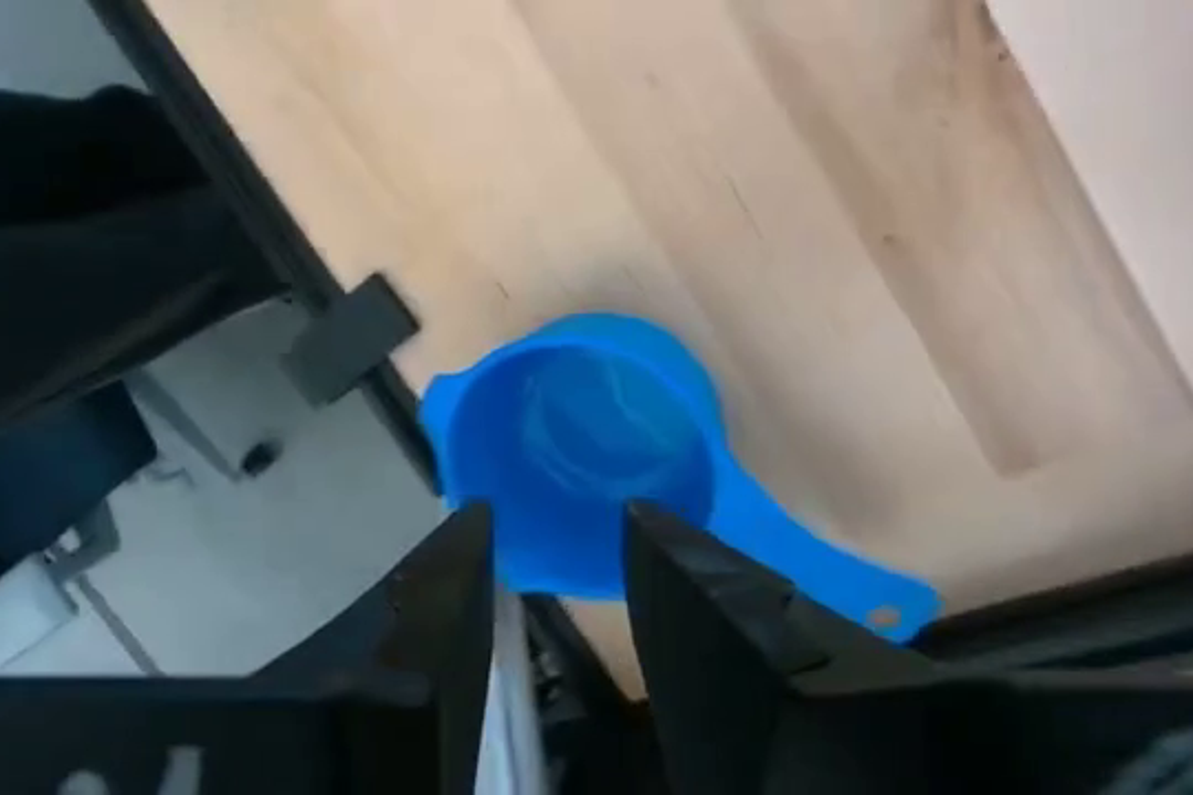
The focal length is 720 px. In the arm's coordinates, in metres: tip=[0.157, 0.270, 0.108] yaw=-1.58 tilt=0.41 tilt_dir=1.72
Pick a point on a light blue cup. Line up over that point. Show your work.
Light blue cup: pixel (575, 427)
Where the gripper would land: (671, 353)
Gap right in the image ≈ -0.035 m
Gap up in the image ≈ -0.044 m
Image right, in the arm's axes = (cos(yaw), sin(yaw)) = (cos(-1.58), sin(-1.58)) = (-0.009, -1.000)
Image up, in the arm's axes = (-sin(yaw), cos(yaw)) = (1.000, -0.009)
Move = gap right × image right + gap up × image up = -0.035 × (-0.009, -1.000) + (-0.044) × (1.000, -0.009) = (-0.044, 0.035) m
Goal = tip + move = (0.157, 0.270) + (-0.044, 0.035) = (0.113, 0.305) m
Distance to move = √((-0.044)² + 0.035²) = 0.056 m
Lined up before the move (within 0.02 m)? 0.056 ≥ 0.02, so no
